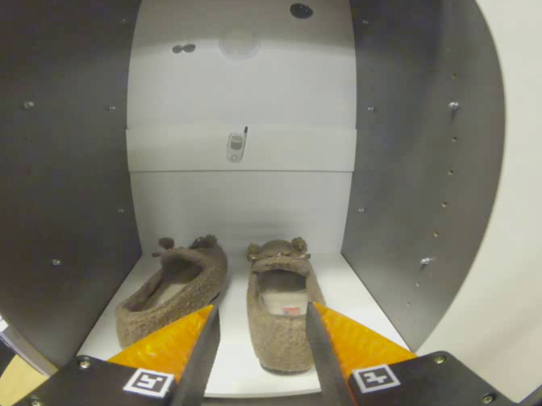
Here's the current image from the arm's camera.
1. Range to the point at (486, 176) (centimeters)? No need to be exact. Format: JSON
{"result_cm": 14}
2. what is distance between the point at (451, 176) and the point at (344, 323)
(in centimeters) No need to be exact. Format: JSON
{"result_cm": 16}
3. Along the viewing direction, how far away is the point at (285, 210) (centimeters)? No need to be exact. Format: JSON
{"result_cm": 42}
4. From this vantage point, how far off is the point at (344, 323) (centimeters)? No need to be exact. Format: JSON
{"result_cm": 12}
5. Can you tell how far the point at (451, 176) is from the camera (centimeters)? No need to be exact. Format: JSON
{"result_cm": 18}
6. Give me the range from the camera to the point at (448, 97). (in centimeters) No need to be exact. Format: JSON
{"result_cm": 16}
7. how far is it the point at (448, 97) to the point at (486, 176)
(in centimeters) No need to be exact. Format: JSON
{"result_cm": 8}
